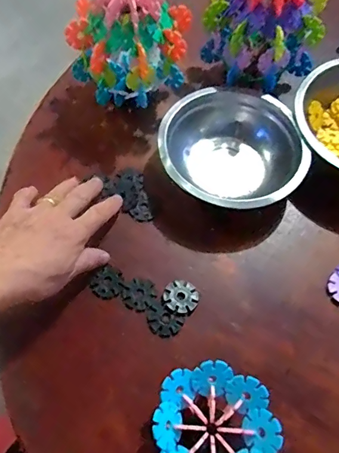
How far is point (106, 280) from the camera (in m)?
0.387
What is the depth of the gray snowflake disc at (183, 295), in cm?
38.2
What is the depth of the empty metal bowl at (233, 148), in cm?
43.1
